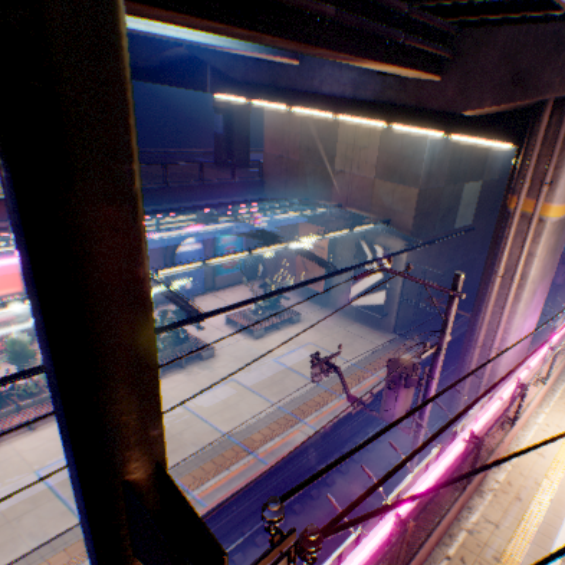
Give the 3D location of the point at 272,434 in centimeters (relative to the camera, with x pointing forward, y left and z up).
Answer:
(1939, 38, -663)

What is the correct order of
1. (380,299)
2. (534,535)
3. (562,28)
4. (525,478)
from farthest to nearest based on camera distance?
(380,299) → (562,28) → (525,478) → (534,535)

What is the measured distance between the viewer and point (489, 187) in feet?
110

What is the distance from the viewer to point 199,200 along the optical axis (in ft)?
101

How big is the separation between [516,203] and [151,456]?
46.6ft

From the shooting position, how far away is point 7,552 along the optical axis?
14077mm

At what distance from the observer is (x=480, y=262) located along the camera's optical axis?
123 feet

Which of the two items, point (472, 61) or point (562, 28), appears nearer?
point (562, 28)

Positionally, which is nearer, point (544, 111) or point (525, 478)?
point (525, 478)

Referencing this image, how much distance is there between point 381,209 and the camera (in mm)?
27850

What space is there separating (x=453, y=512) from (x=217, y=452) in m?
12.3

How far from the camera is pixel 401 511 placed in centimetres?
744

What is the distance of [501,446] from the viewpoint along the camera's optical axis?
9.38 metres

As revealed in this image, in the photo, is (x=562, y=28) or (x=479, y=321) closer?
(x=562, y=28)

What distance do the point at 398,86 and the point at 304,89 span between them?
384 cm

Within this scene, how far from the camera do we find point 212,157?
5160cm

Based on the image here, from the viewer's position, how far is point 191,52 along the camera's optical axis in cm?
2099

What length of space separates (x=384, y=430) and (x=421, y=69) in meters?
12.4

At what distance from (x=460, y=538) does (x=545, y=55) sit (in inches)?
460

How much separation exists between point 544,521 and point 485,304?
7795mm

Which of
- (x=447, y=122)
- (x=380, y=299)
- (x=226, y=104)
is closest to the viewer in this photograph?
(x=447, y=122)

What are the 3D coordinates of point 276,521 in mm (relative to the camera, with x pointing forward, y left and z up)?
(2209, 29, -1213)

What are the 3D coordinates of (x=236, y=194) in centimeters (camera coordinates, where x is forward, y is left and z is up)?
(3275, 277, 556)
